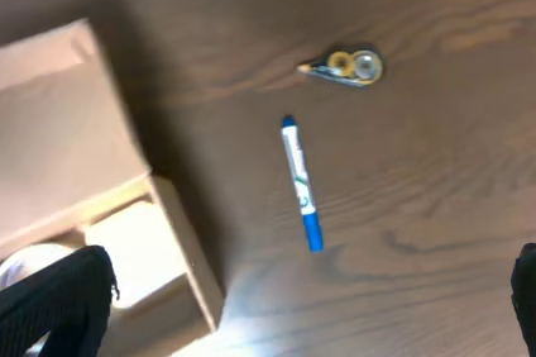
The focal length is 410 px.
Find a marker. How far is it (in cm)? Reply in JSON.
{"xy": [290, 124], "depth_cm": 44.8}
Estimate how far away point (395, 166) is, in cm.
45.9
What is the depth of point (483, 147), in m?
0.48
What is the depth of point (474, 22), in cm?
50.6
